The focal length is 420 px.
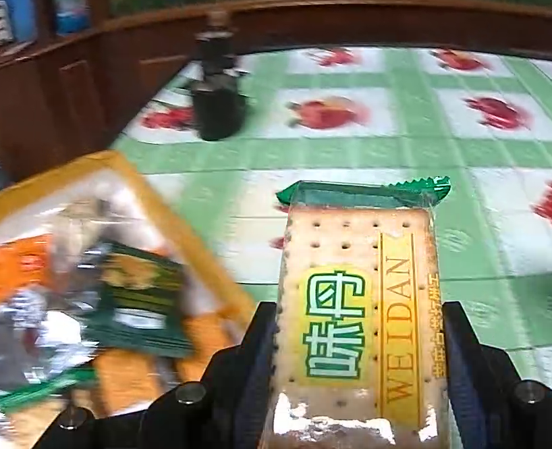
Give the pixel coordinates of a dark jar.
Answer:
(219, 101)

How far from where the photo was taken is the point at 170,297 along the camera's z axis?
0.693 ft

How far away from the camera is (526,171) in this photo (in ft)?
1.09

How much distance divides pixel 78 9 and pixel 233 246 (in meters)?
1.36

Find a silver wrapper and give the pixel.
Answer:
(5, 350)

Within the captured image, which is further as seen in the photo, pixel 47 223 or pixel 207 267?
pixel 47 223

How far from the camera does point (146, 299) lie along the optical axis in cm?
20.9

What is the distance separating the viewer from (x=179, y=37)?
4.117ft

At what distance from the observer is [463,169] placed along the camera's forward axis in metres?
0.34

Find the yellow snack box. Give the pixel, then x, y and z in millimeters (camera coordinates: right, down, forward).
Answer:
[93,169], at (-162, -45, 337)

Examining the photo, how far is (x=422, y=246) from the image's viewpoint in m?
0.12

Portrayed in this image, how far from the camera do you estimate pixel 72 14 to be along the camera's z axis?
1221 mm

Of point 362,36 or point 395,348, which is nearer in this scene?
point 395,348

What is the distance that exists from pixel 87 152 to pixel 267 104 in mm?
1223

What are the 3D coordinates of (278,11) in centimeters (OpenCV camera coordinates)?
(-1.6, -65.3, 117.0)

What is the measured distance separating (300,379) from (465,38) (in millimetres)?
1356

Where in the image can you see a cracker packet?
(360, 324)

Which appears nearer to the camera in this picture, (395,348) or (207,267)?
(395,348)

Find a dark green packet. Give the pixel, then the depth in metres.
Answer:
(140, 297), 0.209 metres

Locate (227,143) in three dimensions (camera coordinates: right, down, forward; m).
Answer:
(-0.051, -0.082, 0.422)

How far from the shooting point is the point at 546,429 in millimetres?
57

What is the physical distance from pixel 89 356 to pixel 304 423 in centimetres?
13.8
